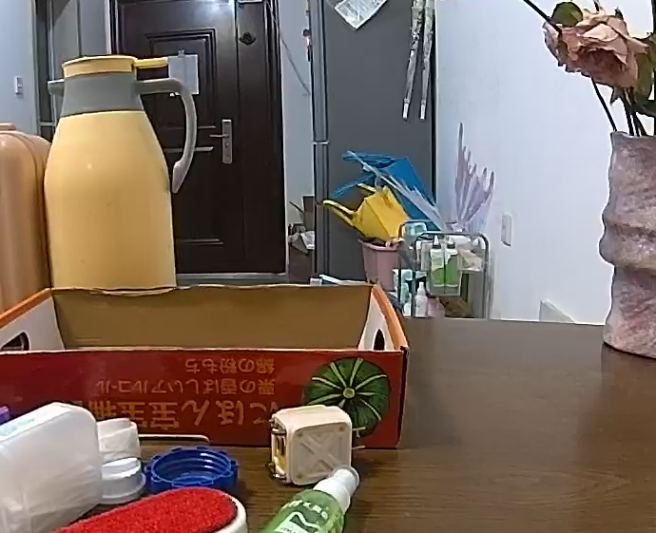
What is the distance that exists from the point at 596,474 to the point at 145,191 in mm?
518

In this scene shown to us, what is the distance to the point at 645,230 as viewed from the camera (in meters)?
0.70

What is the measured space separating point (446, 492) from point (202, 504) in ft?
0.52

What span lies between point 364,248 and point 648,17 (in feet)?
6.83

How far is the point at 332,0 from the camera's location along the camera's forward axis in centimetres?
316.3

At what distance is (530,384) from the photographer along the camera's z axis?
62.2cm

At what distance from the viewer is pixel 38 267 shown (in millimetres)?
727

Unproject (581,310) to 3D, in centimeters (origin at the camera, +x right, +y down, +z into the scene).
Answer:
(56.7, 7.5, 151.6)

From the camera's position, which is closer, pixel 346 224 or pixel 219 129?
pixel 346 224

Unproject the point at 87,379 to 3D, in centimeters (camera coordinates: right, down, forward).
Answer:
(-16.3, 7.4, 45.7)

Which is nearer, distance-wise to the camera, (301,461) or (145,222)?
(301,461)

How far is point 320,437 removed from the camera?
417 mm

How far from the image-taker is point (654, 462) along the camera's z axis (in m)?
0.47

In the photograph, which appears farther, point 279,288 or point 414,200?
point 414,200

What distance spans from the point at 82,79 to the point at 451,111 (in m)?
2.35

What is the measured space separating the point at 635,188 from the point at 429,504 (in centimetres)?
47.2

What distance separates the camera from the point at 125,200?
2.349 feet

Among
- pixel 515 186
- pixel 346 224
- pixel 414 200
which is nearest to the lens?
pixel 515 186

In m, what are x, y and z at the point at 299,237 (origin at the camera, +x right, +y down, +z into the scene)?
(-0.165, -0.165, 4.114)

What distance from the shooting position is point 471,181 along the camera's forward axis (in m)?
2.56

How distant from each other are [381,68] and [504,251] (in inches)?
55.75

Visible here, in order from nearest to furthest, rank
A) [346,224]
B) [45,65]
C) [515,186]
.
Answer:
[515,186], [346,224], [45,65]

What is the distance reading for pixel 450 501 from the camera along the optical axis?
0.40m
